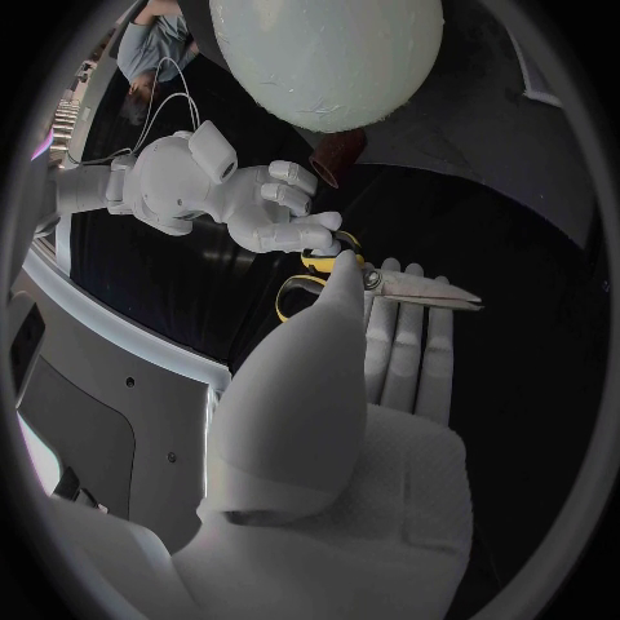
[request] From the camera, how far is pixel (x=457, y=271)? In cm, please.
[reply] 39.2
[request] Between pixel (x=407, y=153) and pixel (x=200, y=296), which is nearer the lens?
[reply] pixel (x=407, y=153)
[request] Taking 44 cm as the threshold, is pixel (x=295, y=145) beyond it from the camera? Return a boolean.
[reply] true
